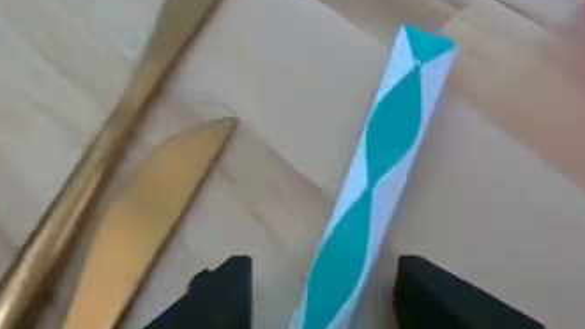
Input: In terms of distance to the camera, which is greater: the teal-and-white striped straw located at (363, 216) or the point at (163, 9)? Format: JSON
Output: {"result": "point at (163, 9)"}
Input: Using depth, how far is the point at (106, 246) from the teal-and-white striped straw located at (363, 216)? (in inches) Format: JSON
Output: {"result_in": 2.1}
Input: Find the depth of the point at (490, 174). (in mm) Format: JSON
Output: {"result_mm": 133}
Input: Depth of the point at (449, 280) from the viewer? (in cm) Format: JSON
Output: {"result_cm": 9.2}
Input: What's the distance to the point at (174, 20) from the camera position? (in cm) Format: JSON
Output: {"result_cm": 15.0}
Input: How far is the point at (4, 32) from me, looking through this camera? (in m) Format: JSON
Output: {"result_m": 0.143}
